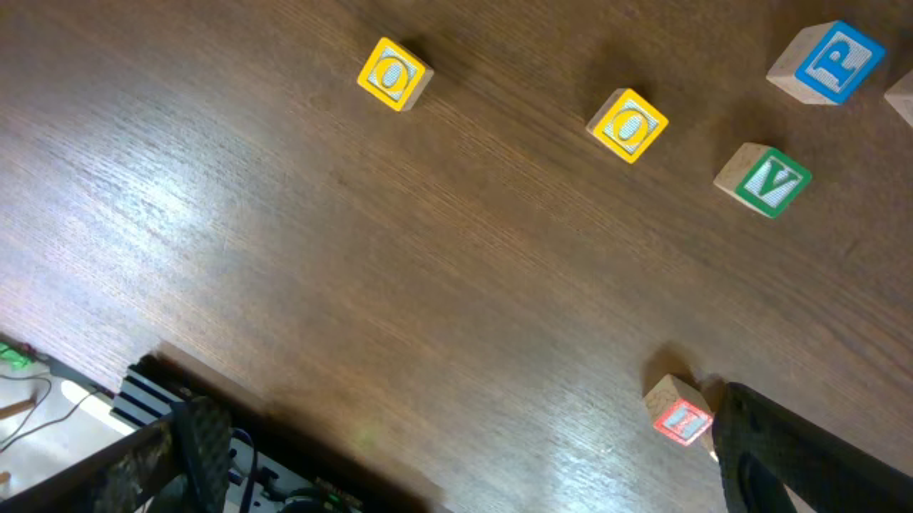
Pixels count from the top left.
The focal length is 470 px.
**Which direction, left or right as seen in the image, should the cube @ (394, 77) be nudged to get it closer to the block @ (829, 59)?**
Right

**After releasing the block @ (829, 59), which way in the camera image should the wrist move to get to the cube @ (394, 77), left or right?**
Left

